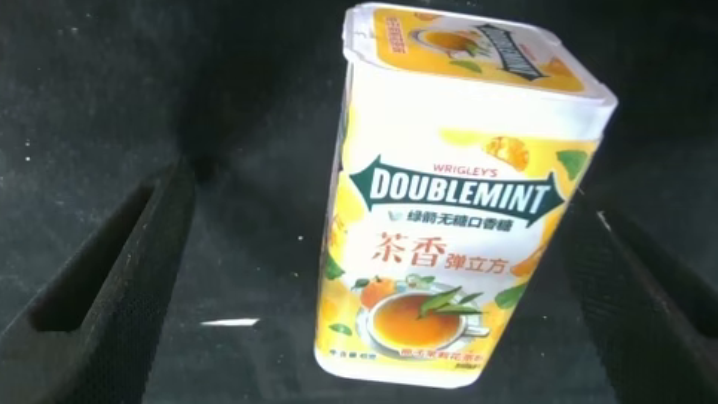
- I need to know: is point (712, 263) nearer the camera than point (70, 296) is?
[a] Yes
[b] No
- b
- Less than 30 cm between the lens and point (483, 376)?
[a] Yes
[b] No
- a
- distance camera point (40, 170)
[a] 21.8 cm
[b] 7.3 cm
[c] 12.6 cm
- c
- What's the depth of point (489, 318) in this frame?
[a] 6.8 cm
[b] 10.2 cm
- b
